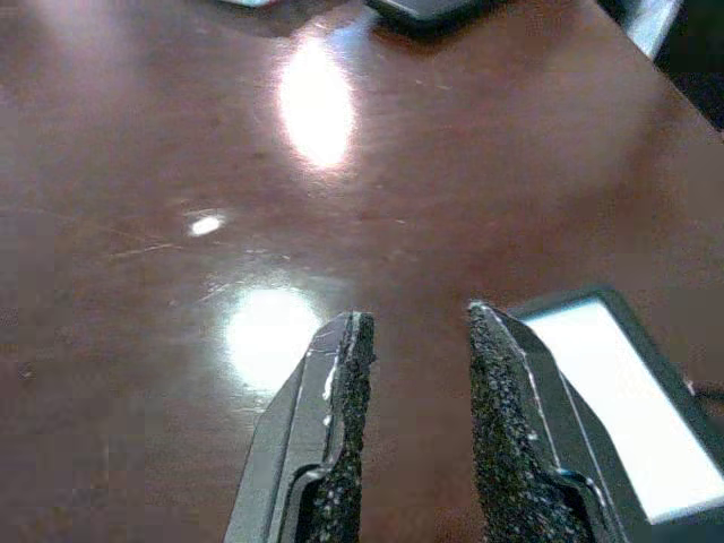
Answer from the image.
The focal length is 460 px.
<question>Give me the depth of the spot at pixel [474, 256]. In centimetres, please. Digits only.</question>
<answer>21.0</answer>
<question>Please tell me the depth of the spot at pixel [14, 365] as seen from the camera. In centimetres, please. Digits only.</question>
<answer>18.2</answer>
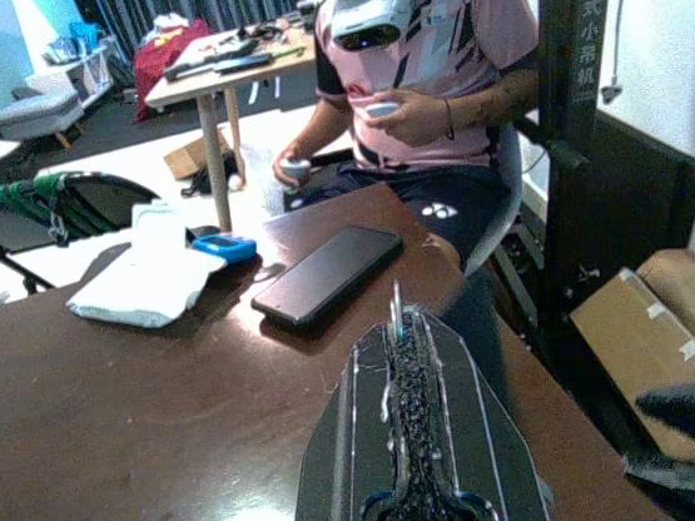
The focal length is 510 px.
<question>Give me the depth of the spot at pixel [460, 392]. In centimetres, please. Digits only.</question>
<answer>7.7</answer>
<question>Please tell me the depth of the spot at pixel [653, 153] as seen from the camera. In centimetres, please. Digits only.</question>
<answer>95.7</answer>
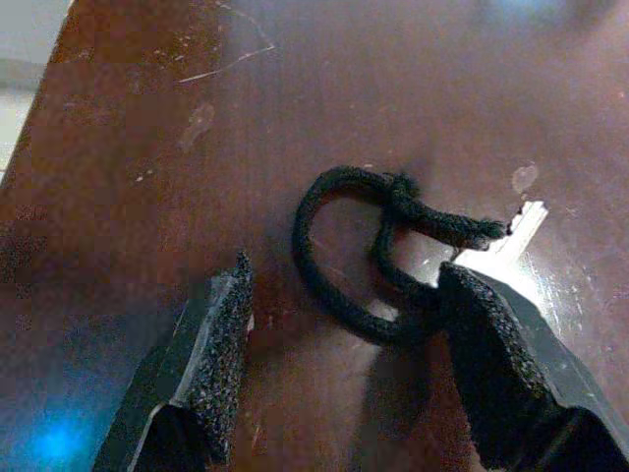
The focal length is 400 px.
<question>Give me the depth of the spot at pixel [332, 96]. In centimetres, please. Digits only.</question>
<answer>16.1</answer>
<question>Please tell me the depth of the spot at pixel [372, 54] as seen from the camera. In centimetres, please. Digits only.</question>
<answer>18.1</answer>
